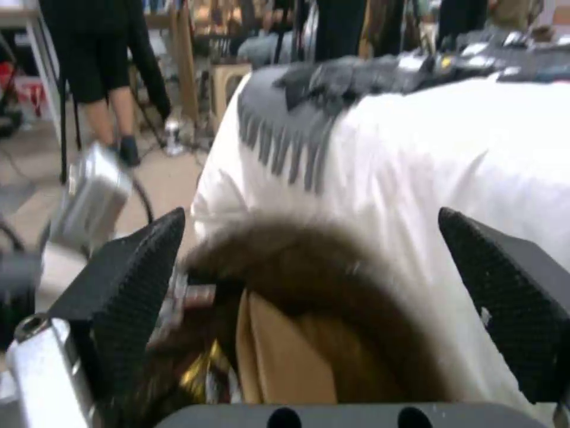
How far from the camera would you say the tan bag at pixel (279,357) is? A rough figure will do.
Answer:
30 centimeters.
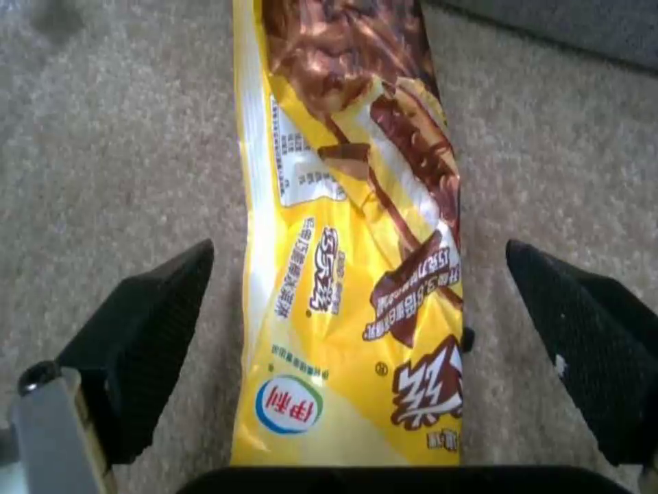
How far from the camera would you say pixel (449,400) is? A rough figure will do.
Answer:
10 centimeters.
